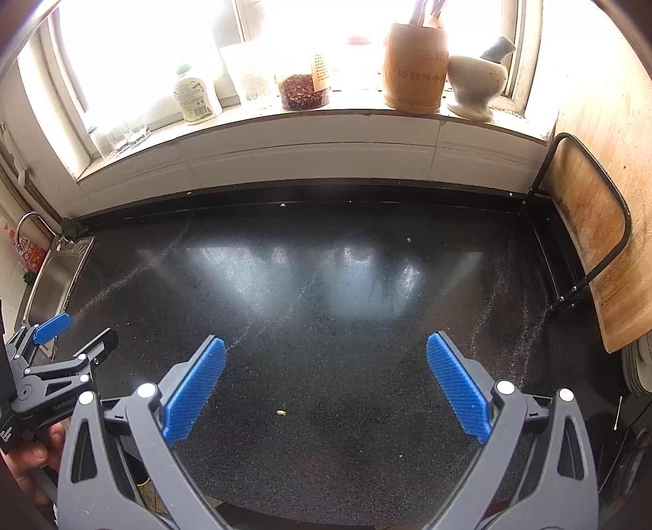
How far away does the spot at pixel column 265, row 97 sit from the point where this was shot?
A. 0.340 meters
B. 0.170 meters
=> A
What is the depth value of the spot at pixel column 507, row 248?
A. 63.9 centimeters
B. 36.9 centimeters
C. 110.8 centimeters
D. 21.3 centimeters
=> B
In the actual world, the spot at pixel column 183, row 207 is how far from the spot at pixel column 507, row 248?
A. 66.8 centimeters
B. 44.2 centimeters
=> A
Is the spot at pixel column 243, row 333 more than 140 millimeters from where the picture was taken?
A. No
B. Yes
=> B
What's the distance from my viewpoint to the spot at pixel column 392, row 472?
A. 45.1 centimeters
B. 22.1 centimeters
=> B
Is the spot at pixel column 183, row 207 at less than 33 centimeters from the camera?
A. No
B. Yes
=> A
